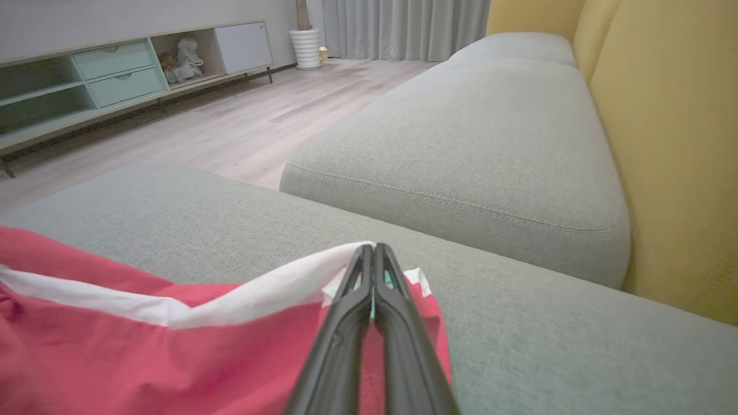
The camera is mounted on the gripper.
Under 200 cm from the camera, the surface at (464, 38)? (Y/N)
N
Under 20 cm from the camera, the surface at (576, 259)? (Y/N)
N
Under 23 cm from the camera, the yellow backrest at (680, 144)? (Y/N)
N
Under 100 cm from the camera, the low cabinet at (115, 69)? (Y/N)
N
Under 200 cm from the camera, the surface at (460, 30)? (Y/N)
N
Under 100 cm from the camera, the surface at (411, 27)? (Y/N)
N
